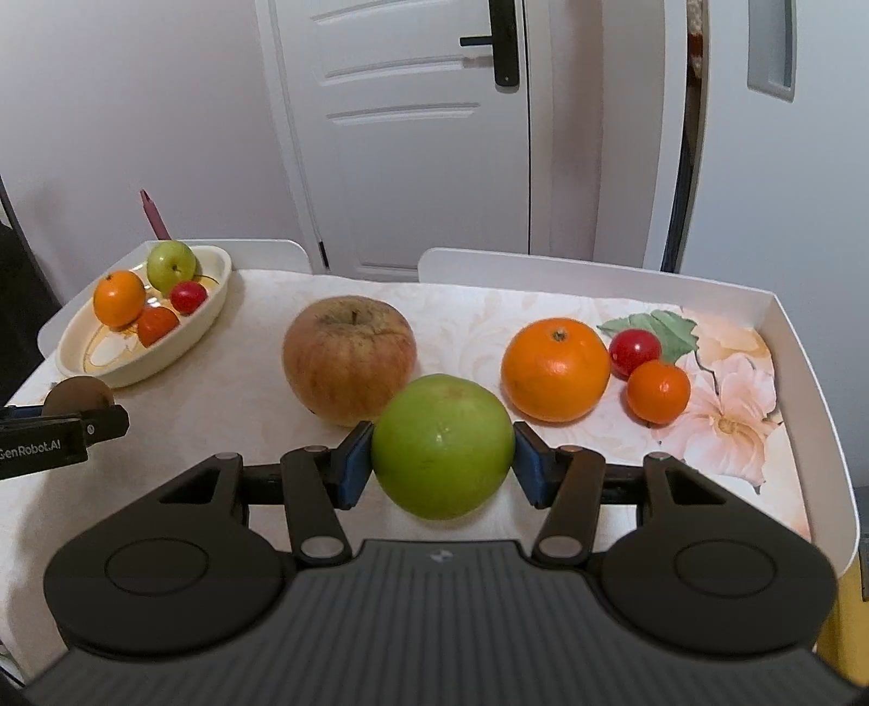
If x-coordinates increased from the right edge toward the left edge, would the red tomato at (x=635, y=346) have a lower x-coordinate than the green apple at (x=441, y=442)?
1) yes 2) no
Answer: 1
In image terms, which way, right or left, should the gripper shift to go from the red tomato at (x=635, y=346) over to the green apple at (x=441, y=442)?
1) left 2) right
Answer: 1
